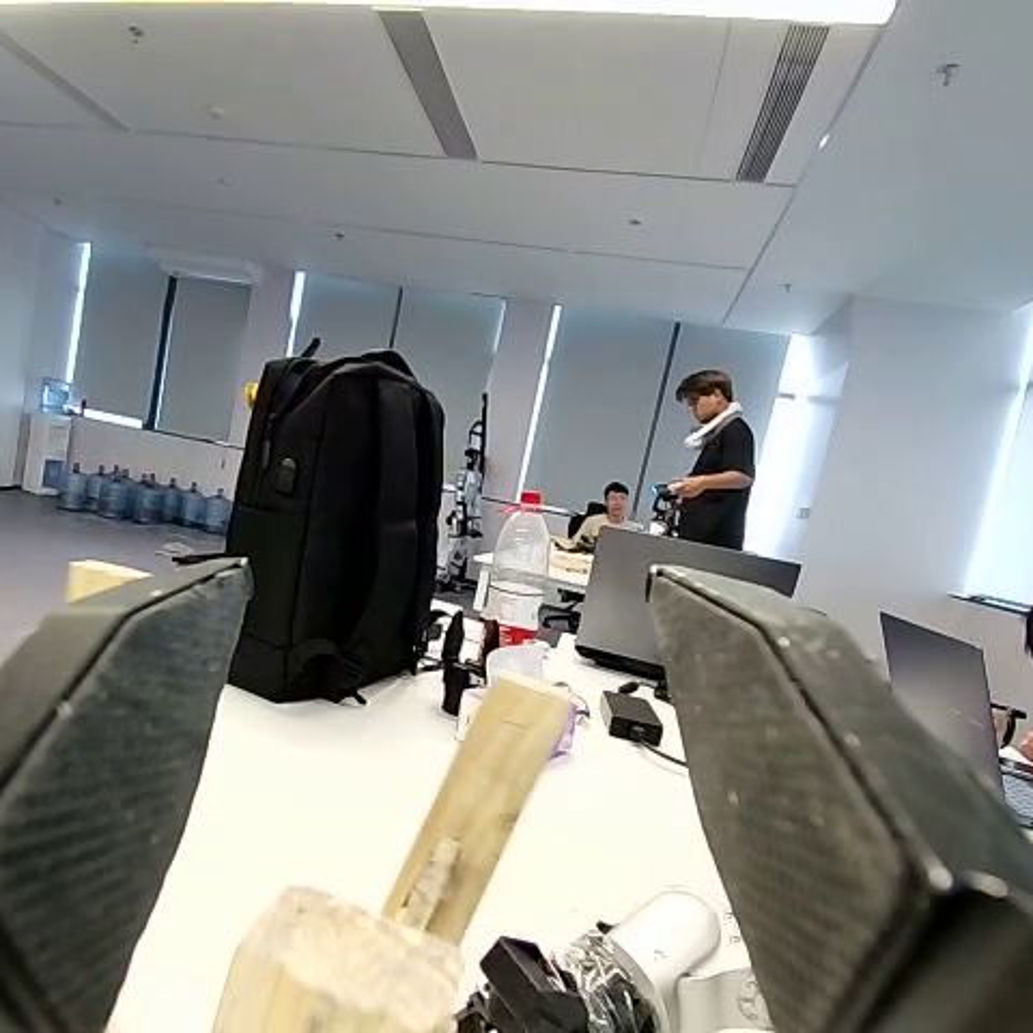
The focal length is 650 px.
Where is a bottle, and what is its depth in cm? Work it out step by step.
Pixel: (524, 539)
Edge pixels: (494, 564), (547, 572)
Size in the image = √((547 - 494)² + (572 - 564)²) = 54 px
Physical size ≈ 7.8 cm
Distance = focal length · physical size / size in the image = 650 · 7.8 / 54 = 93.9 cm
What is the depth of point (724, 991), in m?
0.334
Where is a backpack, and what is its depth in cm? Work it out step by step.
Pixel: (338, 489)
Edge pixels: (318, 698), (348, 359)
Size in the image = √((348 - 318)² + (698 - 359)²) = 340 px
Physical size ≈ 41.4 cm
Distance = focal length · physical size / size in the image = 650 · 41.4 / 340 = 79.1 cm
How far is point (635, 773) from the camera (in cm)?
79.5
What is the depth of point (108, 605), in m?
0.072
